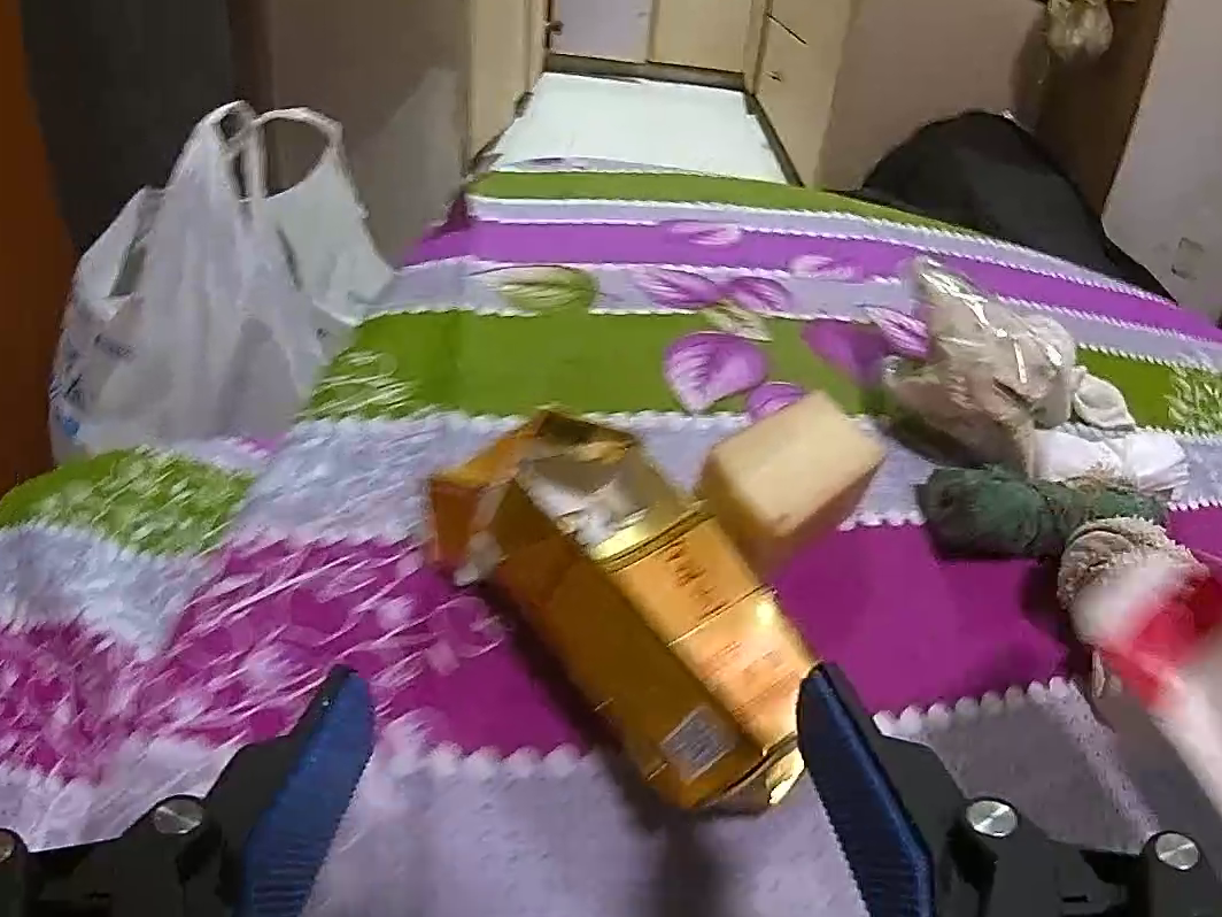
Query: how wide the gold carton @ (623,572) is (mm)? Just the number.
Result: 47
Query: In this picture, how far from the camera is the yellow sponge block @ (789,478) (mm)? Just the number.
Result: 170
Query: Based on this photo, what's the distance between the yellow sponge block @ (789,478) and the white plastic bag @ (188,317) (mm)? Just the number.
Result: 435
